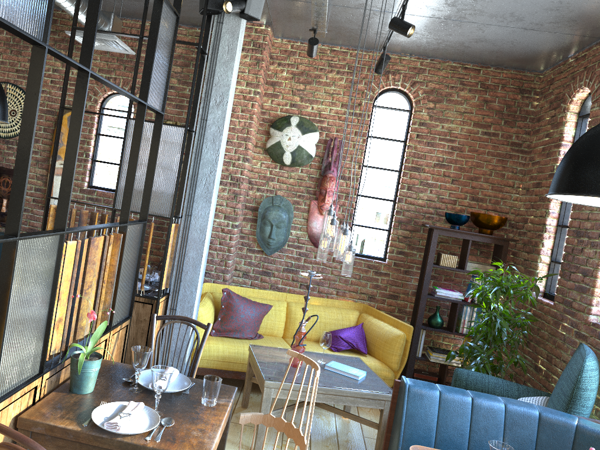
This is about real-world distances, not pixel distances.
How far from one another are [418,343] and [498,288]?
4.01 ft

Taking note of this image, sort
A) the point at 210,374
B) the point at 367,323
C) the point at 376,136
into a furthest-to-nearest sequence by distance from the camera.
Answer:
the point at 376,136, the point at 367,323, the point at 210,374

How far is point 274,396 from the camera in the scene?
3.48m

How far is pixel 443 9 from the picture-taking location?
406 cm

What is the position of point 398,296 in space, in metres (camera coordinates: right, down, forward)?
(1.00, 0.73, 5.44)

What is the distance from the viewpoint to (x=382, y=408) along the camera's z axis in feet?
12.0

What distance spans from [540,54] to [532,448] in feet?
11.3

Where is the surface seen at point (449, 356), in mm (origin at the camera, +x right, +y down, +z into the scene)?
(1245, 1096, 4530)

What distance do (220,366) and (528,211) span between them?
3.16 meters

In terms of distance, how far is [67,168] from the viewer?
2.04 meters

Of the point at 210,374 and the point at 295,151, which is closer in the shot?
the point at 210,374

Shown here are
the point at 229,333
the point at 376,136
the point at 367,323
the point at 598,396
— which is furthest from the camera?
the point at 376,136

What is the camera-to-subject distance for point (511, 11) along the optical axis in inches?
155

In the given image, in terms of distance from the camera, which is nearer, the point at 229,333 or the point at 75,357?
the point at 75,357

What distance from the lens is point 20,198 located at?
1700mm

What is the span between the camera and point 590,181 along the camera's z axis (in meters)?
1.61

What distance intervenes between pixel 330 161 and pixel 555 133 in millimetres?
2019

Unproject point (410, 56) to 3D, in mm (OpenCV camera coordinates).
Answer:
(1101, -1695, 5320)

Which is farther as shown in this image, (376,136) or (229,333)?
(376,136)

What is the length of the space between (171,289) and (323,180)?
2044mm

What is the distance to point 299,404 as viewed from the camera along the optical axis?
3802 millimetres

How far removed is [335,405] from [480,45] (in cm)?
342

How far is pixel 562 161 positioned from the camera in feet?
5.81
